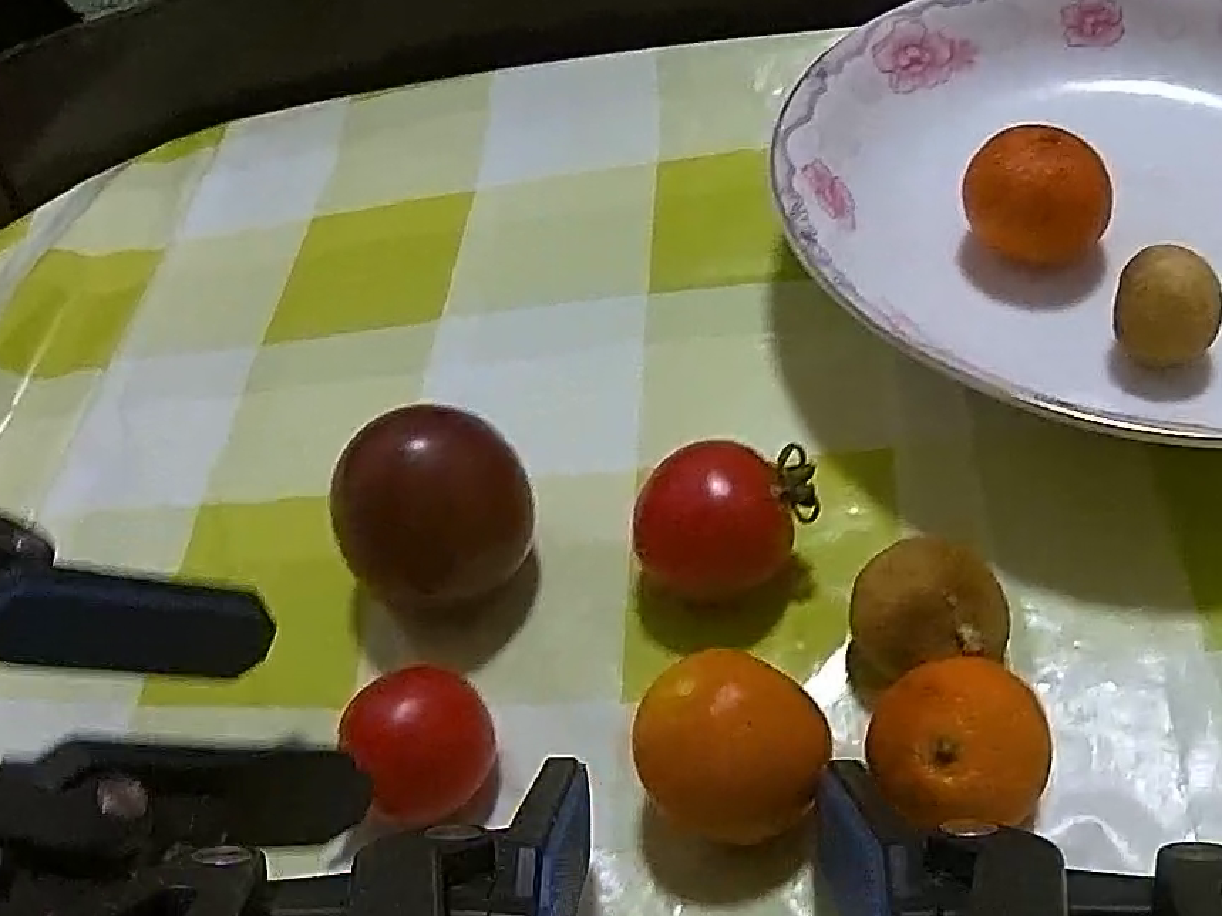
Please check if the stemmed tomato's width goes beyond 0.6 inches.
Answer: yes
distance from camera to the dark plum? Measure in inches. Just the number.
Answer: 8
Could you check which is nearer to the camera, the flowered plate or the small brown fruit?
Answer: small brown fruit
